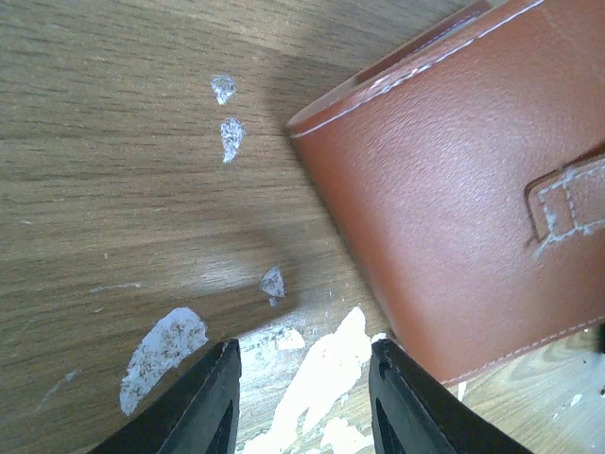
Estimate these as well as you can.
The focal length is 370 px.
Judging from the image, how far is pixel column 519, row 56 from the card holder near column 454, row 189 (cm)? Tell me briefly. Straight line: 3.2 centimeters.
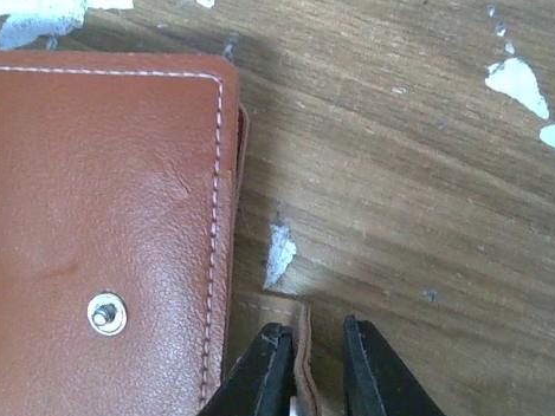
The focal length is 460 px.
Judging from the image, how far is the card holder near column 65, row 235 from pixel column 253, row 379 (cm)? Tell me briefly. Straight line: 5.2 centimeters.
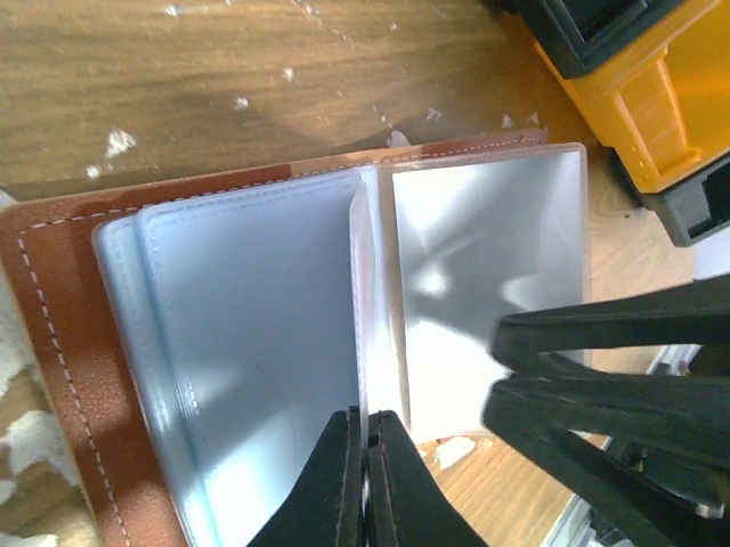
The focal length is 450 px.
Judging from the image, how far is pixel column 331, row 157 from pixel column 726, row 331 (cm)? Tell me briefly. Straight line: 10.5 centimeters.
